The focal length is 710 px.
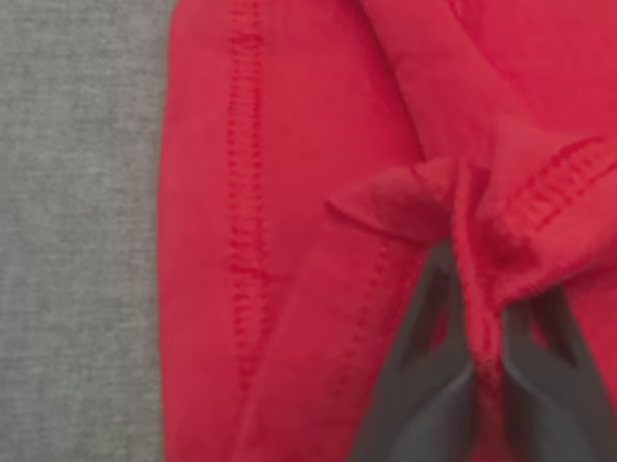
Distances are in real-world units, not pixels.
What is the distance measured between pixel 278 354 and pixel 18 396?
40 millimetres

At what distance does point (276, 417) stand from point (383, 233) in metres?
0.033

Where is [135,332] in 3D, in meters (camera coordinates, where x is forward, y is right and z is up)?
(0.127, -0.027, -0.016)

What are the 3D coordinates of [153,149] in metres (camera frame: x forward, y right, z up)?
(0.142, -0.027, 0.015)

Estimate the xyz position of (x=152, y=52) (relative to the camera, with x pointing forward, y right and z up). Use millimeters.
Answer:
(153, -30, 36)

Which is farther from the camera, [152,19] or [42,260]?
[152,19]

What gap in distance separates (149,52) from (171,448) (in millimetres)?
79

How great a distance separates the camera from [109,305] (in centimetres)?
12.9

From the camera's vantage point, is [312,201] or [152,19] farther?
[152,19]

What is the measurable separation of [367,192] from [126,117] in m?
0.052

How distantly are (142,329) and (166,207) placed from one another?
0.070 ft

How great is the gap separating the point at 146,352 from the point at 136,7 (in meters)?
0.075

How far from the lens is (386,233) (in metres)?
0.119

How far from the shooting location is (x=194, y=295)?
12.5 cm

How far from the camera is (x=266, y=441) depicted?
111mm

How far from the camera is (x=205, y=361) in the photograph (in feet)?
0.392

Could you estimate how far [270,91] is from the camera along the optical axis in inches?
5.57

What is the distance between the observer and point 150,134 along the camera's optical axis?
5.66 inches

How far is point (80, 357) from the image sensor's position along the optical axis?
125 mm

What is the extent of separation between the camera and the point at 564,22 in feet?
0.500
